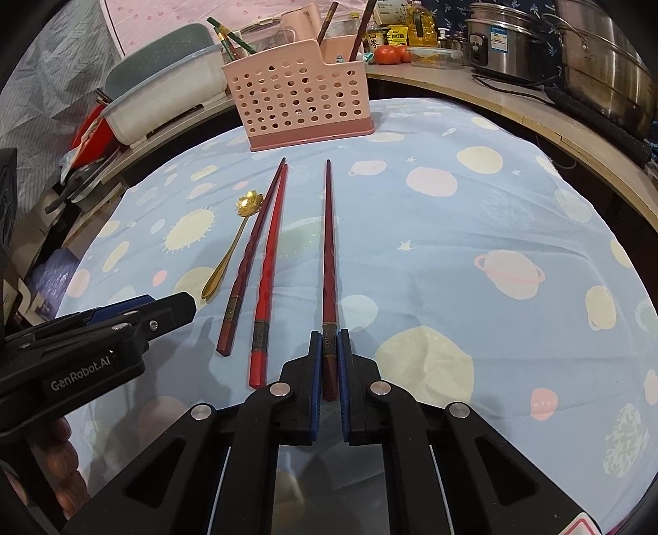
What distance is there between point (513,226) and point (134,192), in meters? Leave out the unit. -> 0.60
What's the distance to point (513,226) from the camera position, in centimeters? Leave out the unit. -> 16
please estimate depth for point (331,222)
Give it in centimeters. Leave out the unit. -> 19
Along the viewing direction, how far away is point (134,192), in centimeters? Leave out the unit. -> 38
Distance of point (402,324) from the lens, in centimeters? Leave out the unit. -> 13
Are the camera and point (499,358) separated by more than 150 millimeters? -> no
